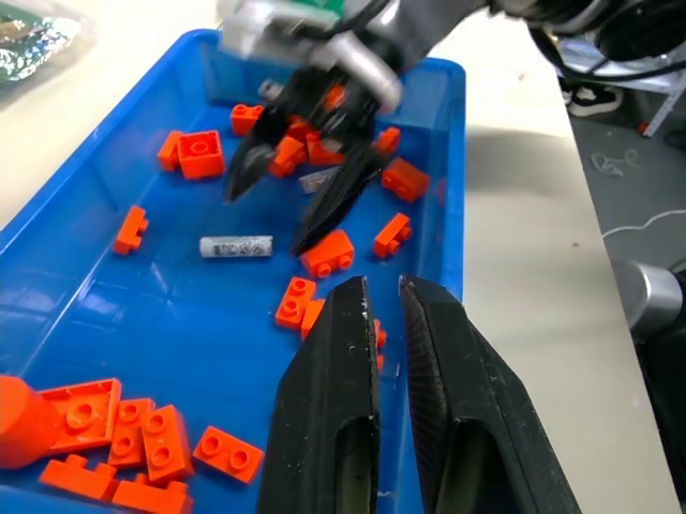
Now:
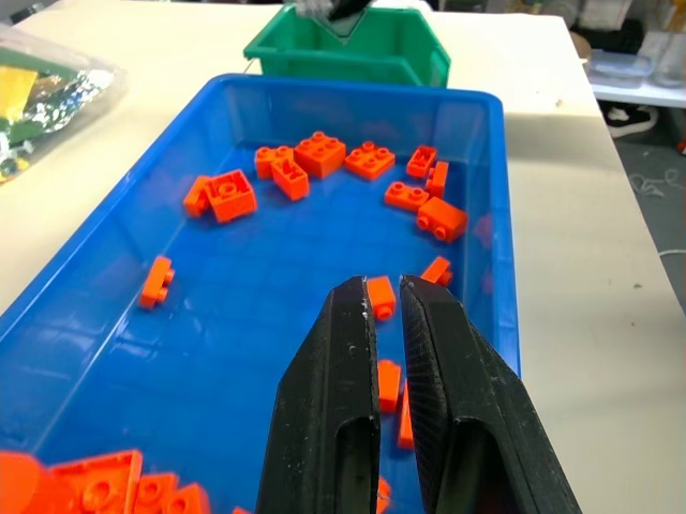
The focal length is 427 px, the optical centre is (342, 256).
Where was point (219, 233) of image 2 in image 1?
[191, 189]
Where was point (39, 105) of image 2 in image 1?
[2, 51]
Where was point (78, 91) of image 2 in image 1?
[44, 39]
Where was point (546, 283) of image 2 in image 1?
[496, 241]
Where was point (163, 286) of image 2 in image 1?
[137, 234]
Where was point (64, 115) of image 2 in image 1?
[30, 63]
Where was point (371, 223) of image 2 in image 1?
hidden
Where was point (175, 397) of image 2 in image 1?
[150, 335]
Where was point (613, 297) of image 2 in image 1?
[554, 255]
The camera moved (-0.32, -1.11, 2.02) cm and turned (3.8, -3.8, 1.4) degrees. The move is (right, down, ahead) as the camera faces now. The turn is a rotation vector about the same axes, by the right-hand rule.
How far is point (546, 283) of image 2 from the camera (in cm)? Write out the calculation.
In image 1: (496, 241)
Lens distortion: small
With the camera's turn undone = (496, 241) rotated by (-3.8, 3.8, -1.4) degrees = (529, 265)
Disparity in y = 265 - 283 = -18 px
Pixels from centre = 265 - 256 = 9 px
Depth = (focal length * move down - pixels from centre * move ahead) / disparity = (427 * (-1.11) - 9 * 2.02) / (-18) = (-473.97 - 18.18) / (-18) = -492.15 / (-18) = 27.3 cm
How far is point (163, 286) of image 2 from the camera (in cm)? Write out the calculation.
In image 1: (137, 234)
Lens distortion: small
With the camera's turn undone = (137, 234) rotated by (-3.8, 3.8, -1.4) degrees = (171, 267)
Disparity in y = 267 - 286 = -19 px
Pixels from centre = 267 - 256 = 11 px
Depth = (focal length * move down - pixels from centre * move ahead) / disparity = (427 * (-1.11) - 11 * 2.02) / (-19) = (-473.97 - 22.22) / (-19) = -496.19 / (-19) = 26.1 cm
